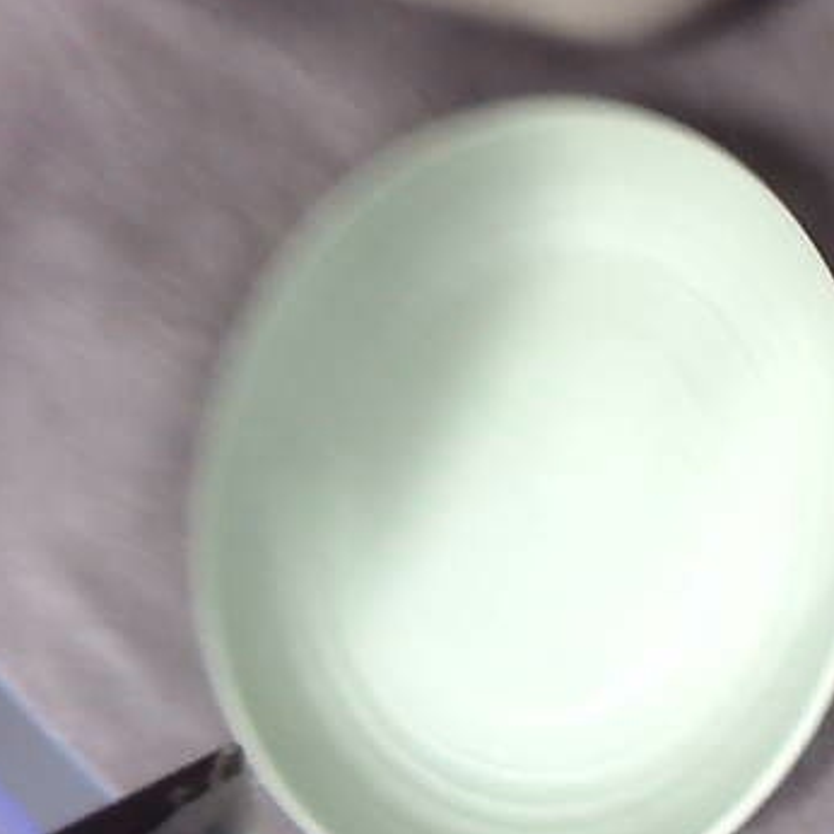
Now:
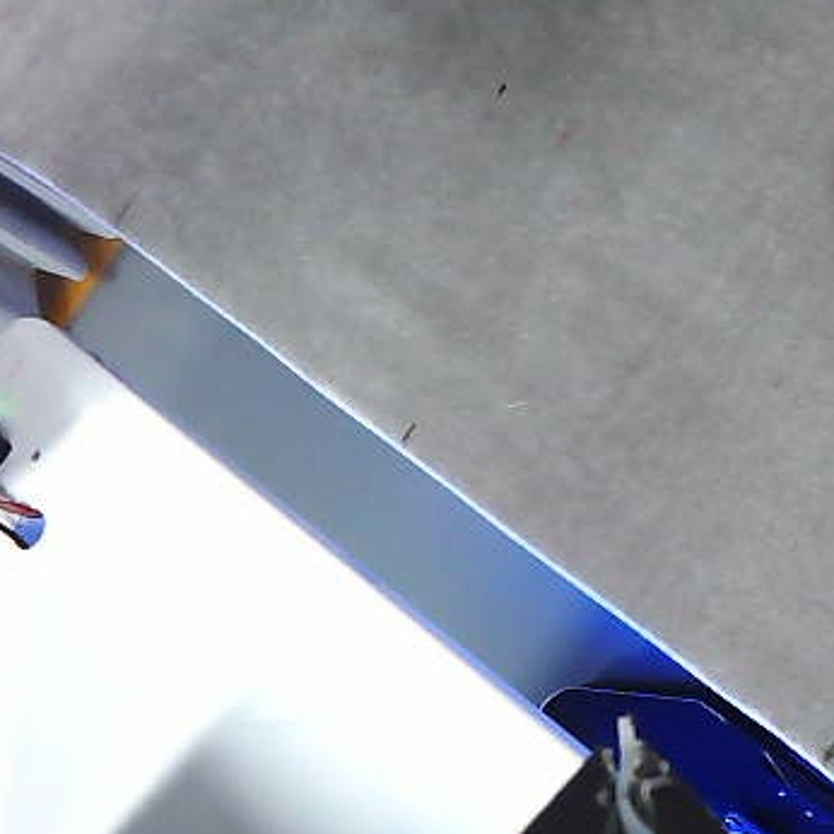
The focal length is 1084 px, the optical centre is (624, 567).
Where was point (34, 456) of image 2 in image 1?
out of view
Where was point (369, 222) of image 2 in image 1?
[80, 518]
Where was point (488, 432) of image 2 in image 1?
hidden
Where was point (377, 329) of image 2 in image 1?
[102, 666]
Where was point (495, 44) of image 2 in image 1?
[184, 267]
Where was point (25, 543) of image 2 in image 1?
out of view
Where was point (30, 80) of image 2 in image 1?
out of view
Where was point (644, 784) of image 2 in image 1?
on the gripper
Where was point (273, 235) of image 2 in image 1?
out of view
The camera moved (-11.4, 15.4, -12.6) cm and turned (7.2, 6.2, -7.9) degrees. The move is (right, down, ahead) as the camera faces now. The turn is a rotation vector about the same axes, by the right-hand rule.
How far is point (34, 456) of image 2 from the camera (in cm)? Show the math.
In image 1: out of view, so can't triangulate
Depth ≈ 52.9 cm
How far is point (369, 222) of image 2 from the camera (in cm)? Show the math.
In image 1: (80, 518)
Lens distortion: small
Without the rotation = (80, 518) rotated by (-7.2, -6.2, 7.9) degrees = (-71, 568)
Shift in x = -71 - 369 = -440 px
Pixels from centre = -71 - 624 = -695 px
Depth = (focal length · move right - pixels from centre · move ahead) / shift = (1084 · (-11.4) - (-695) · (-12.6)) / (-440) = (-12357.6 - 8757) / (-440) = -21114.6 / (-440) = 48.0 cm
